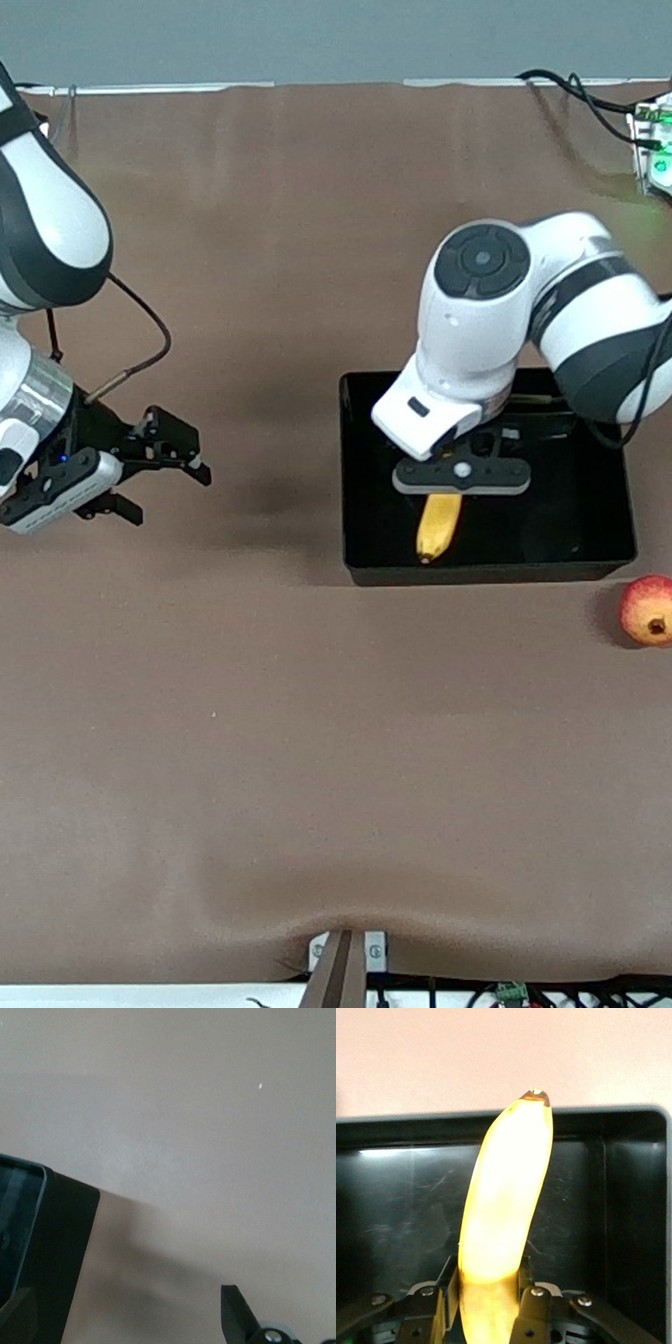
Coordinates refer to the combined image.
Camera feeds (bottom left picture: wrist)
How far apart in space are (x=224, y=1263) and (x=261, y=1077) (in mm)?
195

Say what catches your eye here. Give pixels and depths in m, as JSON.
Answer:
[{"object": "box", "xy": [63, 1226], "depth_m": 0.328}]

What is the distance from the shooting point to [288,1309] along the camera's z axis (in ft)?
0.92

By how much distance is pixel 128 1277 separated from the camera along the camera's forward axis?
354mm

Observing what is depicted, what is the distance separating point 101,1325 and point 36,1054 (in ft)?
1.40

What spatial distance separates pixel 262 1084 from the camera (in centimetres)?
33.2

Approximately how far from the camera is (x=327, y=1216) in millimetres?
284

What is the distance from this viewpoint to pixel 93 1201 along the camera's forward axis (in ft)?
1.23

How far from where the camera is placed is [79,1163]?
1.366ft

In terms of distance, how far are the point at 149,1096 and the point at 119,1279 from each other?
0.22 m

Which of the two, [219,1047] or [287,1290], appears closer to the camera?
[287,1290]

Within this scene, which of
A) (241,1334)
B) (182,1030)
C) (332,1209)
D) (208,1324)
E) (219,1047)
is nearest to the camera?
(241,1334)

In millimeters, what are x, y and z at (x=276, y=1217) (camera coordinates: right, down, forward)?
(102, 39, 301)

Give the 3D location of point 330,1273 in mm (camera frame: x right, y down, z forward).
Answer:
(139, 84, 274)

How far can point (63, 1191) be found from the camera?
318 millimetres

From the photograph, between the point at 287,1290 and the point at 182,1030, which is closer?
the point at 287,1290

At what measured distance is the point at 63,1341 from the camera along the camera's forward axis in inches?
14.75

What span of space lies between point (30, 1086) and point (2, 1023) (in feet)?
0.60
